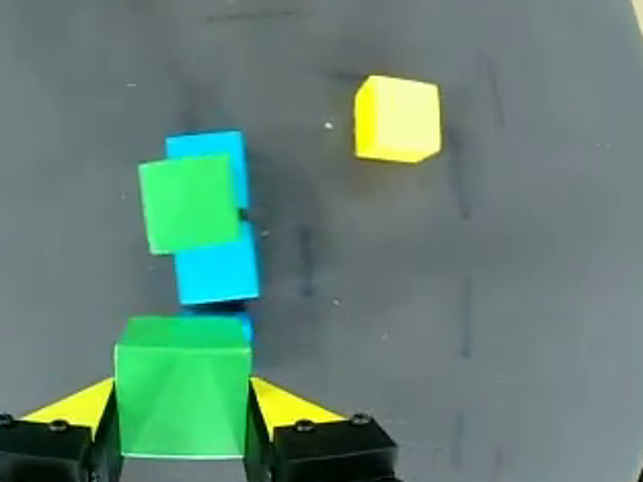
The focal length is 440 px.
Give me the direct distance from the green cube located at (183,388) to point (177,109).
5.6 inches
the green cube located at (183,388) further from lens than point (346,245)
nope
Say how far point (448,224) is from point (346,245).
2.2 inches
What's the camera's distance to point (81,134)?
7.1 inches
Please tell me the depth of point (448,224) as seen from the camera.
8.4 inches
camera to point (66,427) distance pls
2.5 inches
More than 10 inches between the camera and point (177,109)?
nope
